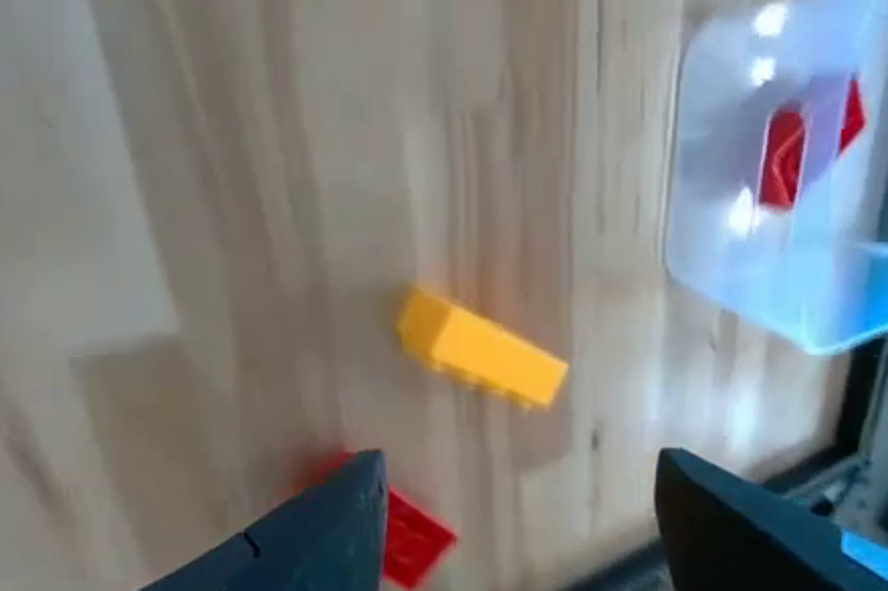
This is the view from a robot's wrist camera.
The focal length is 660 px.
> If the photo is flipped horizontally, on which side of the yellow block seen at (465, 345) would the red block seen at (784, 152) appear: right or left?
left
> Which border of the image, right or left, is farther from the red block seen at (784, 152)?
left
